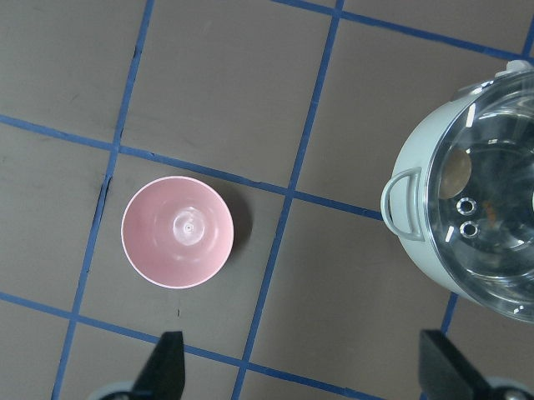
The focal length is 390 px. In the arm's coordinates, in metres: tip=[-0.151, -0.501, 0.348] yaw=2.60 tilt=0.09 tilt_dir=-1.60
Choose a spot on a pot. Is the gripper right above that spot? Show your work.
Pot: at (408, 172)
Spot straight below the gripper: (291, 238)
Offset right in the image ≈ 0.116 m
Offset up in the image ≈ 0.079 m
Image right, in the arm's axes = (cos(yaw), sin(yaw)) = (cos(2.60), sin(2.60)) = (-0.857, 0.516)
Image up, in the arm's axes = (-sin(yaw), cos(yaw)) = (-0.516, -0.857)
Move = offset right · image right + offset up · image up = 0.116 · (-0.857, 0.516) + 0.079 · (-0.516, -0.857) = (-0.140, -0.008) m
Goal = tip + move = (-0.151, -0.501) + (-0.140, -0.008) = (-0.291, -0.509) m
Length of the move = √((-0.140)² + (-0.008)²) = 0.140 m
Lined up (within 0.02 m)? 0.140 ≥ 0.02, so no
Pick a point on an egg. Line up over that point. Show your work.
Egg: at (454, 172)
Spot straight below the gripper: (291, 238)
Offset right in the image ≈ 0.178 m
Offset up in the image ≈ 0.080 m
Image right, in the arm's axes = (cos(yaw), sin(yaw)) = (cos(2.60), sin(2.60)) = (-0.857, 0.516)
Image up, in the arm's axes = (-sin(yaw), cos(yaw)) = (-0.516, -0.857)
Move = offset right · image right + offset up · image up = 0.178 · (-0.857, 0.516) + 0.080 · (-0.516, -0.857) = (-0.194, 0.023) m
Goal = tip + move = (-0.151, -0.501) + (-0.194, 0.023) = (-0.345, -0.478) m
Length of the move = √((-0.194)² + 0.023²) = 0.195 m
Lined up already (within 0.02 m)? 0.195 ≥ 0.02, so no
